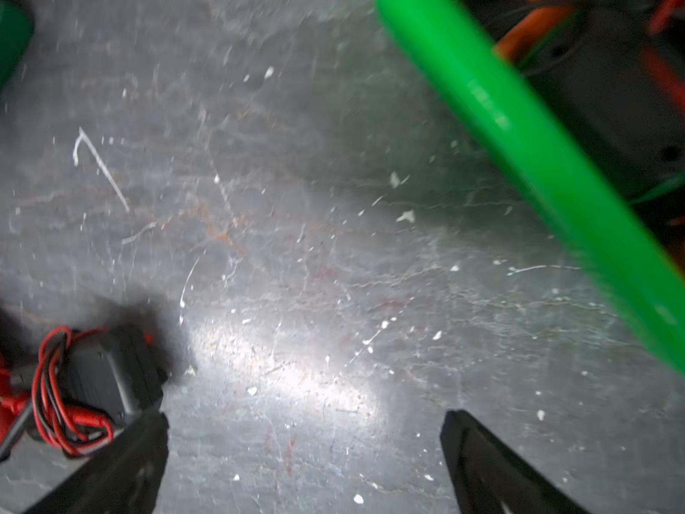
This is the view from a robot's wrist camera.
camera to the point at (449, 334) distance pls 20.9 cm
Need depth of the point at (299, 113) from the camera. 19.5 cm
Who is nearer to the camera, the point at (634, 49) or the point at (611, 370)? the point at (634, 49)
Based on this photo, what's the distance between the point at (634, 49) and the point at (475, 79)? 7.3 cm
